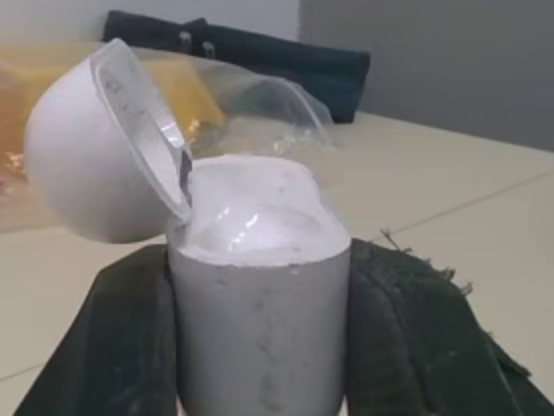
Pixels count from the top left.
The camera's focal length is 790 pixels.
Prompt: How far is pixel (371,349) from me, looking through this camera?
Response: 8.0 centimeters

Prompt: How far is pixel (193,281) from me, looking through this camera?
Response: 8.2 centimeters

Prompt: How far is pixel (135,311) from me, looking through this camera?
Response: 7.7 centimeters

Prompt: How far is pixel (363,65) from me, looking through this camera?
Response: 83.3 centimeters

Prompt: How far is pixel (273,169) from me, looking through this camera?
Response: 9.4 centimeters

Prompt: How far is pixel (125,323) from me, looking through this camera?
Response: 7.6 centimeters

